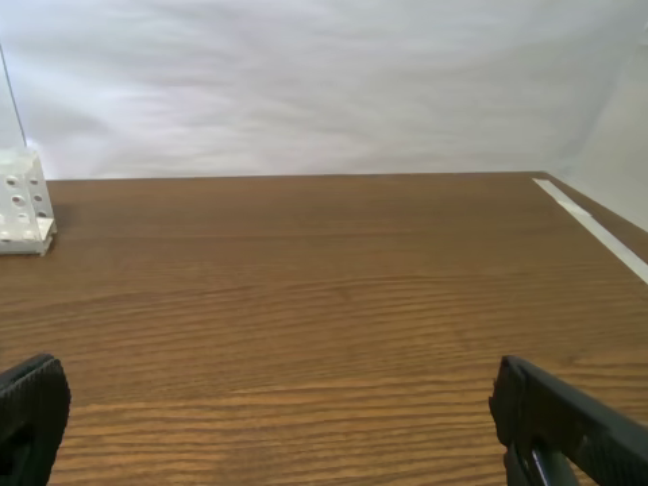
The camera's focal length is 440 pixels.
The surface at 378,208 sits 22.8 inches from the camera.
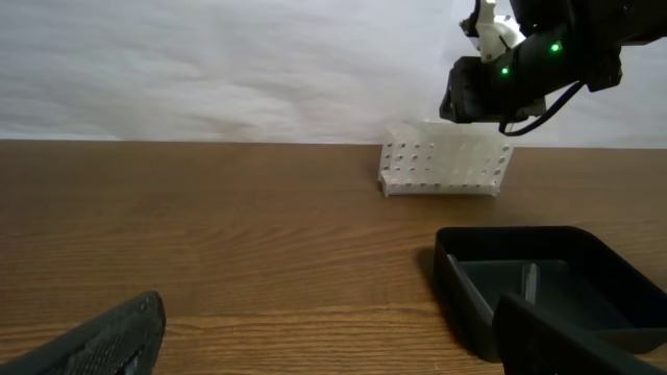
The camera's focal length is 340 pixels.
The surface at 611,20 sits 9.3 inches from the camera.
